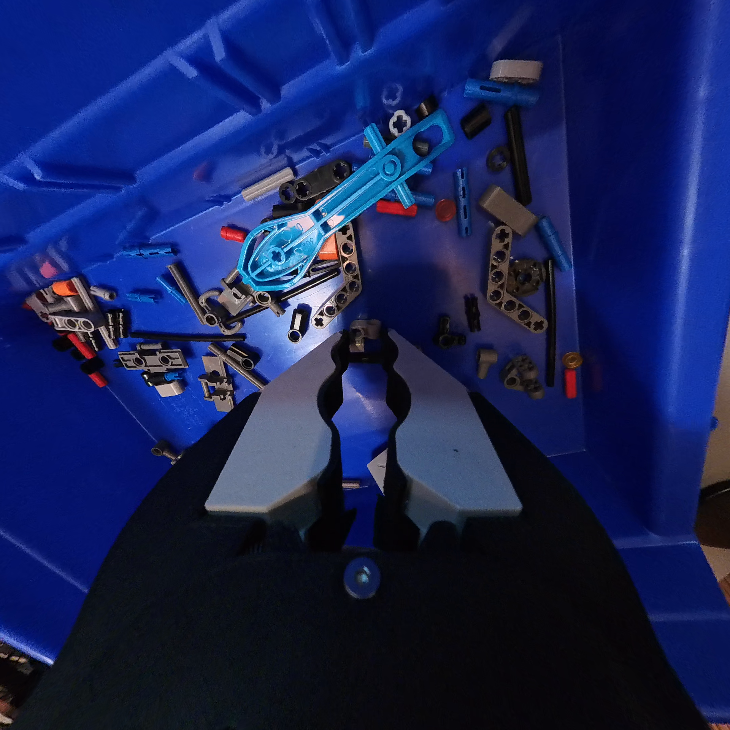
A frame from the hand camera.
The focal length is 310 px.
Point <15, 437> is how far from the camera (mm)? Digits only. 149
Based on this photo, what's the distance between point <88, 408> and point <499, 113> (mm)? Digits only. 248
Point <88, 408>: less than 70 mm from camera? no
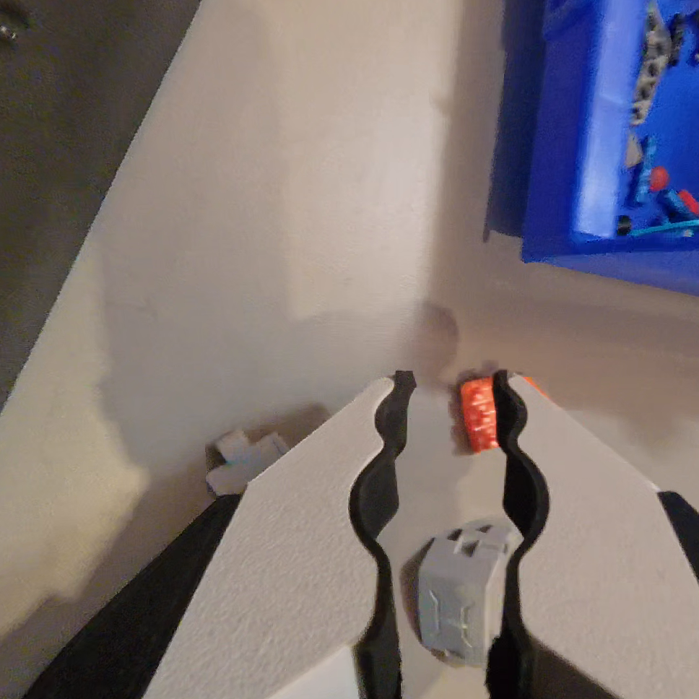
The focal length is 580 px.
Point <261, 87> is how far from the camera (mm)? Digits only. 183
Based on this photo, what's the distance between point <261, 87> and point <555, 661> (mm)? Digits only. 169
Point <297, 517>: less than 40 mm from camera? no
